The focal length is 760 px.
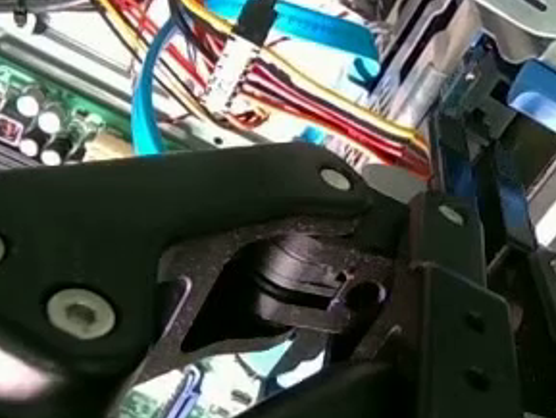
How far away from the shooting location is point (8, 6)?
258mm

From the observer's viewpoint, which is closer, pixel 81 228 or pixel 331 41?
pixel 81 228

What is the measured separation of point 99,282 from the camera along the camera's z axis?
7.8 centimetres

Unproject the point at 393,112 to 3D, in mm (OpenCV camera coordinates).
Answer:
(27, -22, 175)

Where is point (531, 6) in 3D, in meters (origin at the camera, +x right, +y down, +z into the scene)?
(0.043, -0.035, 0.125)

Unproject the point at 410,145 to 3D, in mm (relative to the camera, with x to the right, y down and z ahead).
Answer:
(27, -13, 155)

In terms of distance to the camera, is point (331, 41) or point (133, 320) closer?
point (133, 320)

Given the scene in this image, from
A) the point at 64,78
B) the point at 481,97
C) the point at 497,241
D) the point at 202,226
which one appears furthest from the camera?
the point at 64,78

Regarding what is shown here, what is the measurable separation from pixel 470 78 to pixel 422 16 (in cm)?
5.5

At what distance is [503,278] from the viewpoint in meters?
0.12

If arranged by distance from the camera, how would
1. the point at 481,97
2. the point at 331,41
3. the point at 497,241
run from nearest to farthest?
the point at 497,241 < the point at 481,97 < the point at 331,41

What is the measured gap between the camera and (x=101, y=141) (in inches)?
12.48

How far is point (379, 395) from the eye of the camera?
0.276 ft

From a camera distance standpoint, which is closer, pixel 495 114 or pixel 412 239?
pixel 412 239

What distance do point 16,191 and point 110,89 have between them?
243 millimetres

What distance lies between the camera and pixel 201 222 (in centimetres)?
9.3

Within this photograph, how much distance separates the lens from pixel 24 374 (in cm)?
7.0

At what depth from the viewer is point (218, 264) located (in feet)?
0.33

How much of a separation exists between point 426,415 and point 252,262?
1.70 inches

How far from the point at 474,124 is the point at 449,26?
0.03m

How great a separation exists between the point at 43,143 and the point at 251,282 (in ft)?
0.76

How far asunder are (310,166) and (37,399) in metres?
0.05

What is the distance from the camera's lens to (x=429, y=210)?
115mm
